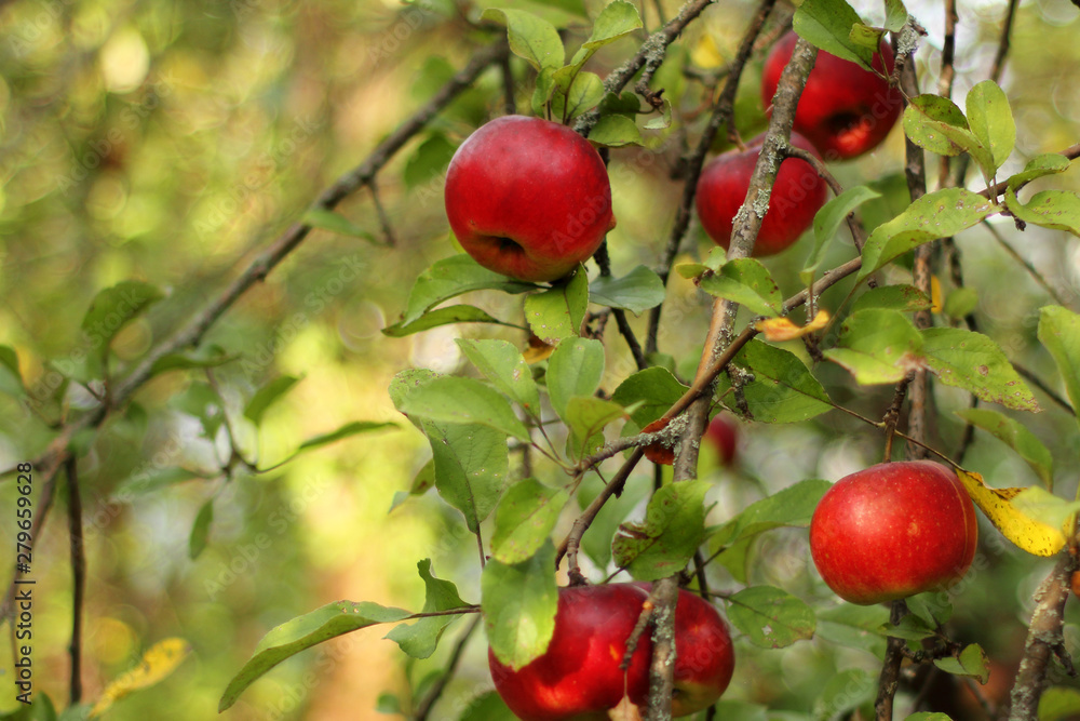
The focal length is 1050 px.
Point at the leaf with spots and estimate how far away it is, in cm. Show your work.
Position in the image: (923, 225)
Edges: (863, 255), (985, 198)
Size in pixels = √((985 - 863)² + (255 - 198)²) = 135 px
Real size ≈ 5.0 cm
Distance from the camera = focal length × real size / size in pixels = 1050 × 5.0 / 135 = 38.9 cm
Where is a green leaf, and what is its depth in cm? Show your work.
Position in the image: (306, 638)
Edges: (217, 707), (401, 610)
Size in pixels = √((401 - 217)² + (707 - 610)²) = 208 px
Real size ≈ 8.1 cm
Distance from the camera = focal length × real size / size in pixels = 1050 × 8.1 / 208 = 40.9 cm
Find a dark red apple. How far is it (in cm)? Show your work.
Position in the image: (529, 198)
Edges: (458, 148), (598, 245)
Size in pixels = √((598 - 458)² + (245 - 148)²) = 170 px
Real size ≈ 7.8 cm
Distance from the camera = focal length × real size / size in pixels = 1050 × 7.8 / 170 = 48.2 cm
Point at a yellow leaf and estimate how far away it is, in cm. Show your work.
Position in the image: (1012, 517)
Edges: (956, 471), (1056, 551)
Size in pixels = √((1056 - 956)² + (551 - 471)²) = 128 px
Real size ≈ 5.1 cm
Distance from the camera = focal length × real size / size in pixels = 1050 × 5.1 / 128 = 41.8 cm
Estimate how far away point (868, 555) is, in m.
0.427
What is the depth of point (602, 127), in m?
0.494
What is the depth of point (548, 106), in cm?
49.1
